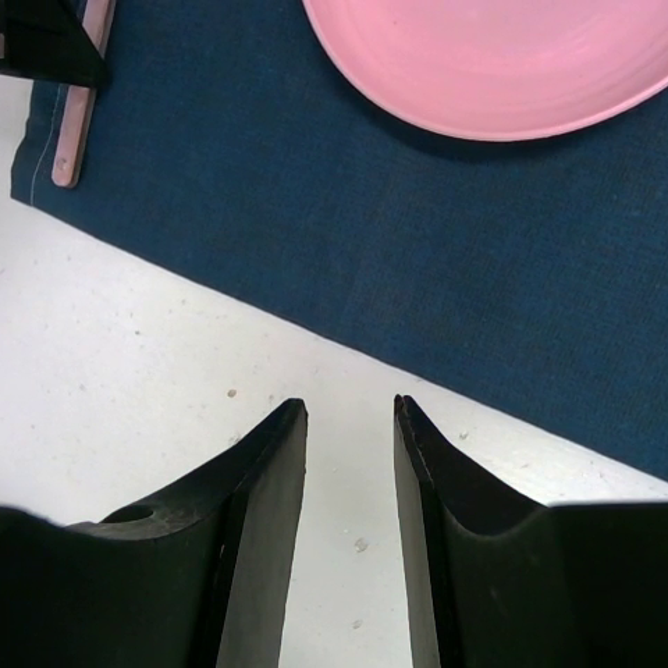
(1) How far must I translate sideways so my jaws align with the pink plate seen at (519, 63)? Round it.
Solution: 7 centimeters right
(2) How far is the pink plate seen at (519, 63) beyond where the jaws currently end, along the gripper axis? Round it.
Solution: 16 centimeters
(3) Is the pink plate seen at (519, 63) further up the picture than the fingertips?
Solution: yes
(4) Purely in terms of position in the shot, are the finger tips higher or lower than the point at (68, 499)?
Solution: higher
